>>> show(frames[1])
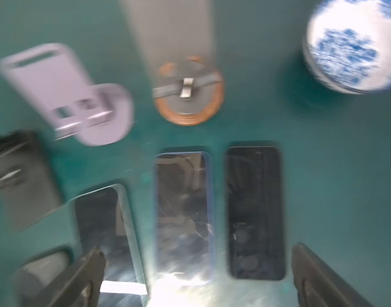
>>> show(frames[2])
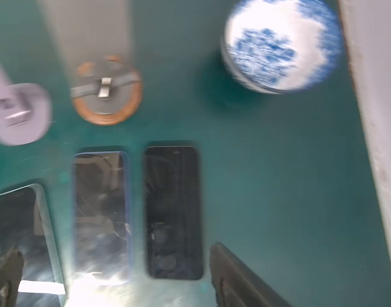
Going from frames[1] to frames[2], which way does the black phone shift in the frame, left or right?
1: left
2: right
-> 1
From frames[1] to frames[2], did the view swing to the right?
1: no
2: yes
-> 2
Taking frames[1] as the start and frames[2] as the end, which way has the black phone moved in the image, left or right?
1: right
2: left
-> 2
